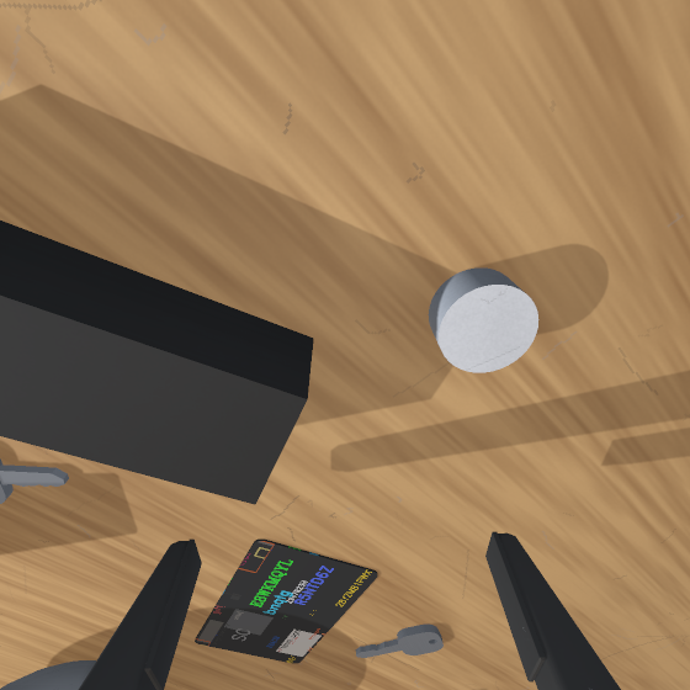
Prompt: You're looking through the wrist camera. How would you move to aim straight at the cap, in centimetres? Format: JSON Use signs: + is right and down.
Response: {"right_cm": 3.3, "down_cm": -6.6}

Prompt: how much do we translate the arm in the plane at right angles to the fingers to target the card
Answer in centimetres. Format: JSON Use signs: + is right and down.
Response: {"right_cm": -2.6, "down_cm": 7.4}

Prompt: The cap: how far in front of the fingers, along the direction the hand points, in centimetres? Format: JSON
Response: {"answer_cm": 1.4}

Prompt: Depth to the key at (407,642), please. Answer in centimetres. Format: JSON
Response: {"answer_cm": 18.5}

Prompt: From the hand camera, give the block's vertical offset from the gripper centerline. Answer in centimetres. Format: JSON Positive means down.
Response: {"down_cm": -6.3}

